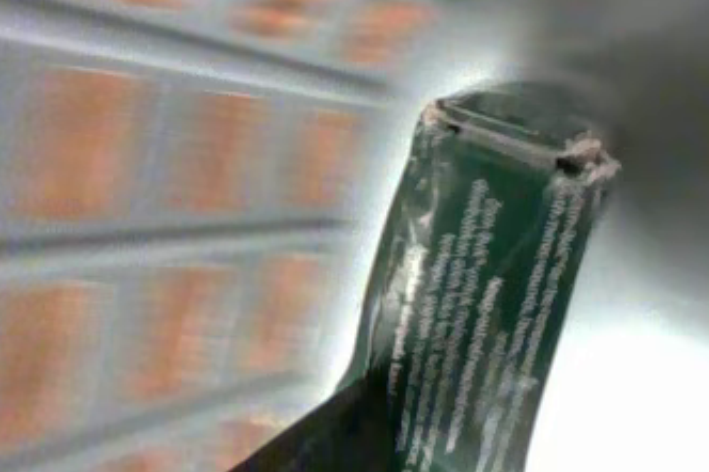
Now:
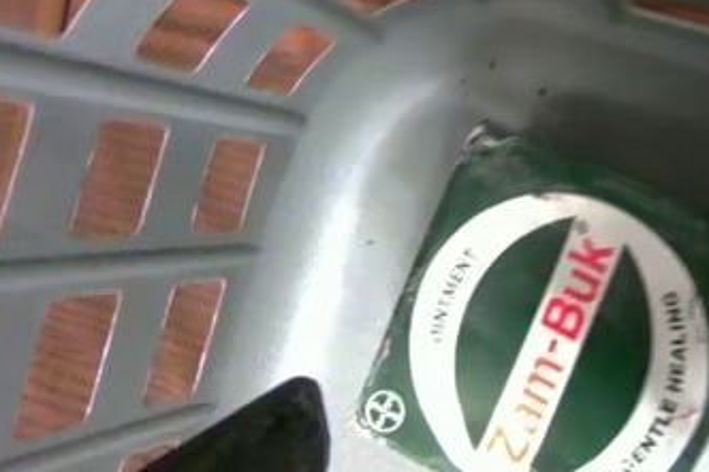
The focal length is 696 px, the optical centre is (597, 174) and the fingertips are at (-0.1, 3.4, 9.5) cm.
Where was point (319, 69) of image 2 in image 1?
[404, 37]
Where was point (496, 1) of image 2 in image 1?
out of view
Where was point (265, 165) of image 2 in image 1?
[349, 138]
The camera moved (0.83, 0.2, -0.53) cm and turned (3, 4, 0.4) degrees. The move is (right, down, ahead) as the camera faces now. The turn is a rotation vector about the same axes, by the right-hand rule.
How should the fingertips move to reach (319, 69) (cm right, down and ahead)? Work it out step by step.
Same point in image 1: (404, 37)
Lens distortion: small
Corrected for the turn = (404, 37) rotated by (-3, -4, -0.4) degrees = (352, 73)
Disparity in x = 352 - 319 = 33 px
Pixels from centre = 352 - 597 = -245 px
Depth = (focal length * move right - pixels from centre * move ahead) / disparity = (696 * 0.83 - (-245) * (-0.53)) / 33 = (577.68 - 129.85) / 33 = 447.83 / 33 = 13.6 cm
Right of the camera = (x - centre x) * depth / focal length = (319 - 597) * 13.6 / 696 = -5.4 cm
Down from the camera = (y - centre y) * depth / focal length = (69 - 174) * 13.6 / 696 = -2.1 cm
From the fingertips = (right, down, depth) - fingertips = (-5.4, -2.1, 13.6) - (-0.1, 3.4, 9.5) = (-5.3, -5.5, 4.1) cm
Would closing now pinch that exact spot? no
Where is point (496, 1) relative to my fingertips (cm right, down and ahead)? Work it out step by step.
Same point in image 1: out of view, so can't triangulate
Estimated depth ≈ 14.2 cm
Right of the camera = (x - centre x) * depth / focal length = (496 - 597) * 14.2 / 696 = -2.1 cm
Down from the camera = (y - centre y) * depth / focal length = (1 - 174) * 14.2 / 696 = -3.5 cm
From the fingertips = (right, down, depth) - fingertips = (-2.1, -3.5, 14.2) - (-0.1, 3.4, 9.5) = (-2.0, -6.9, 4.7) cm
Would closing now pinch that exact spot? no
